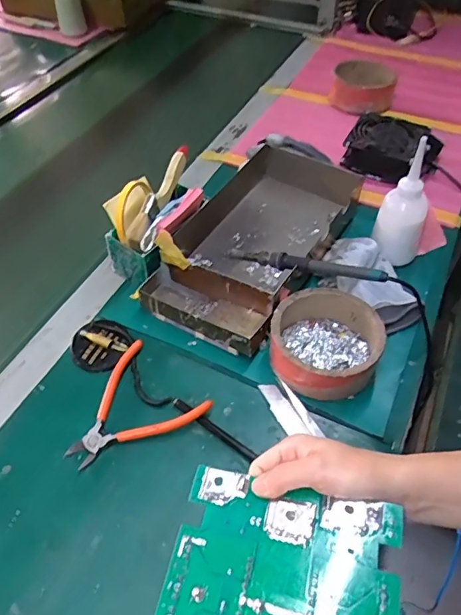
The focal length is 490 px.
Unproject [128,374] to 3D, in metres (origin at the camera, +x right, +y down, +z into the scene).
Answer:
(-0.116, 0.077, 0.558)

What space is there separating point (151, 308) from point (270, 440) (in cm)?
21.5

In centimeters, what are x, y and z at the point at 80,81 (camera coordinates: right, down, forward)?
(-36.1, -54.3, 117.8)

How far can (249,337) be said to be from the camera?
0.546 meters

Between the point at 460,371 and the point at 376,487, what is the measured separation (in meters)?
0.995

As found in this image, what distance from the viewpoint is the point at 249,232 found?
69.9cm

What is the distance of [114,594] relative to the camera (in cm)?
42.6

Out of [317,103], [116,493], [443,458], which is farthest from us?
[317,103]

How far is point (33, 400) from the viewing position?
541 millimetres

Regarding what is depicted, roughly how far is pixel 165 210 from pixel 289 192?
9.44 inches

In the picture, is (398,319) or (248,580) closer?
(248,580)

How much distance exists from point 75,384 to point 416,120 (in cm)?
78.3

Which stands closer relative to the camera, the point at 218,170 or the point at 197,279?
the point at 197,279

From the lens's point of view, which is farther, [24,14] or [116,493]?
[24,14]

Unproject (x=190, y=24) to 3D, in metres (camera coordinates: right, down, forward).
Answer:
(-0.104, -0.743, 1.288)

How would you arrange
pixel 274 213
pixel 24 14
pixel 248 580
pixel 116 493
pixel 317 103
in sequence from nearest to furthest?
pixel 248 580 < pixel 116 493 < pixel 274 213 < pixel 317 103 < pixel 24 14

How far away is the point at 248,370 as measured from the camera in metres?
0.564

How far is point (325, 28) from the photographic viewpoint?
1.134m

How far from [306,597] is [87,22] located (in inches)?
49.76

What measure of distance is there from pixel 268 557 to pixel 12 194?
0.770 m

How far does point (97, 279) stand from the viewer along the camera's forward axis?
663mm

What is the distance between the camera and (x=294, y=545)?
0.311m

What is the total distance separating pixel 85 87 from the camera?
3.901 ft
